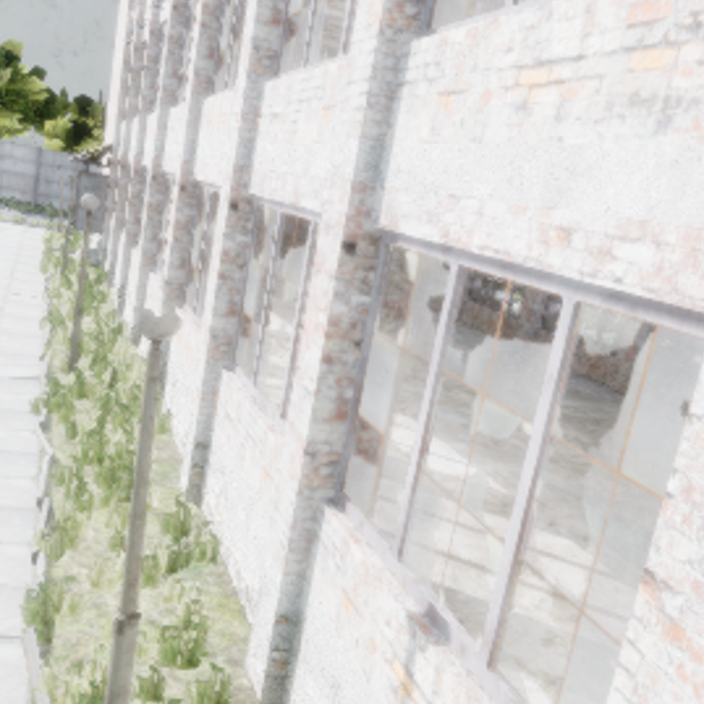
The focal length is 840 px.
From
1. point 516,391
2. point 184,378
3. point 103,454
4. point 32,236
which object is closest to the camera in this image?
point 103,454

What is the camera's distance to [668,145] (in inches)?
132

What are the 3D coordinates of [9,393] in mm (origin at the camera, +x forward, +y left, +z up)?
(14560, 5819, -762)

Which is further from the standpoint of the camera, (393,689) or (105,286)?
(105,286)

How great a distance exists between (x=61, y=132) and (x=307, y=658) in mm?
61201

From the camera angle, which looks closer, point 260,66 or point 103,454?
point 260,66

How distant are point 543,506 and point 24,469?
681cm

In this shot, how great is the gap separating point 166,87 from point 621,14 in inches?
636

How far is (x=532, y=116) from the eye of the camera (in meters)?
4.35

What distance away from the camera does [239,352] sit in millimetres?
10945

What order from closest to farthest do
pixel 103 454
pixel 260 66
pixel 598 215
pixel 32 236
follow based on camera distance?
pixel 598 215
pixel 260 66
pixel 103 454
pixel 32 236

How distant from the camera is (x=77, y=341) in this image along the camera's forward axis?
16.2 meters

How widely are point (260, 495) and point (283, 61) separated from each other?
208 inches

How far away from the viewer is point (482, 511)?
9231mm

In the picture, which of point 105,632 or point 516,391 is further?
point 516,391

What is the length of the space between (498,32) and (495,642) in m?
3.37

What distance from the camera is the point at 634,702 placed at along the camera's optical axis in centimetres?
282

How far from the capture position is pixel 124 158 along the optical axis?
88.9 ft

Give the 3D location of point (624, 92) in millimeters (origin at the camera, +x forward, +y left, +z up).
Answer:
(3656, -1185, 1111)

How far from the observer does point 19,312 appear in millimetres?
21505

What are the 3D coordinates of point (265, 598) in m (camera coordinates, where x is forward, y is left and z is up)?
(7.18, 0.74, -2.15)

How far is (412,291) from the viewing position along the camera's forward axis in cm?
662

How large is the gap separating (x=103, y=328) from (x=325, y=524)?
47.6 ft
